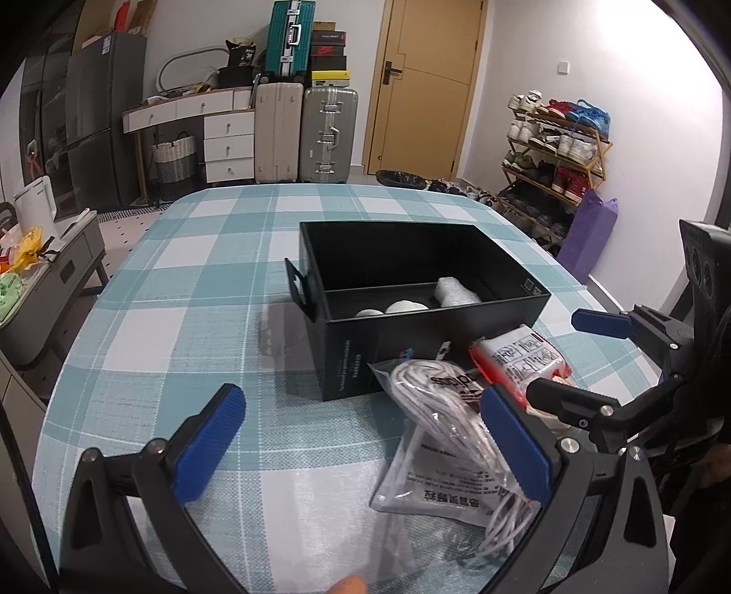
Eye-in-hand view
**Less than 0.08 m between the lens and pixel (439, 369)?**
No.

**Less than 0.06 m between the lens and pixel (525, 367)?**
No.

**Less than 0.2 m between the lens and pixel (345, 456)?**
Yes.

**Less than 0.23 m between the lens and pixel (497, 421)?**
Yes.

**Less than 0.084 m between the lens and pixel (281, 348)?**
No.

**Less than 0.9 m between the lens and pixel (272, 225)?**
Yes.

